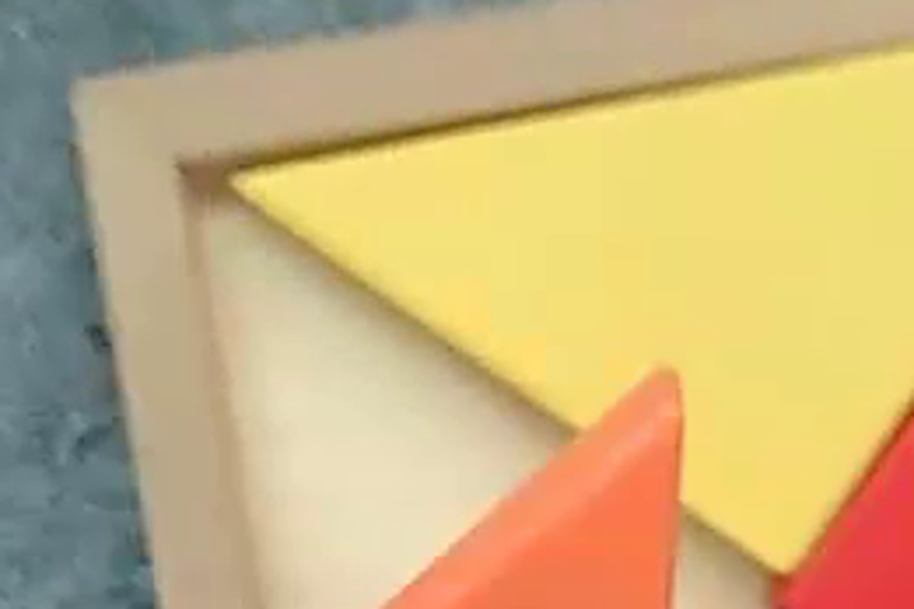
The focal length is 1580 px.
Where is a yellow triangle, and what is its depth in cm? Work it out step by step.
Location: (789, 236)
Opposite edges: (702, 85), (794, 566)
Size in pixels = √((794 − 702)² + (566 − 85)²) = 490 px
Real size ≈ 4.9 cm
Distance from the camera = focal length × real size / size in pixels = 1580 × 4.9 / 490 = 15.8 cm
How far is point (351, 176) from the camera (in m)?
0.162
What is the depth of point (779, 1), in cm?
15.9
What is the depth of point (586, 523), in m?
0.115
